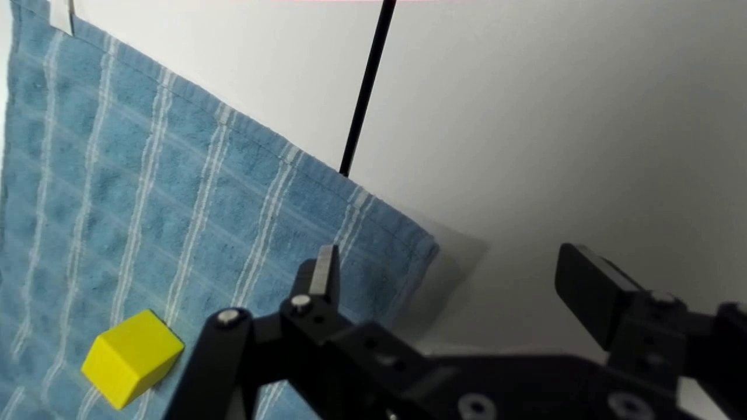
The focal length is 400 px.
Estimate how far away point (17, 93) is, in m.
0.361
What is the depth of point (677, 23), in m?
0.184
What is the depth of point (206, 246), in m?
0.319
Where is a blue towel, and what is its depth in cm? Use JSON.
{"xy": [172, 209], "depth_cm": 32.4}
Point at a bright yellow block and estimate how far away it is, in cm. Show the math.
Pixel: (133, 353)
Opposite edges: (107, 330), (155, 382)
Span in the image = √((155 - 107)² + (382 - 330)²) = 71 px
Real span ≈ 5.9 cm
Distance = focal length · real span / span in the image = 400 · 5.9 / 71 = 33.2 cm
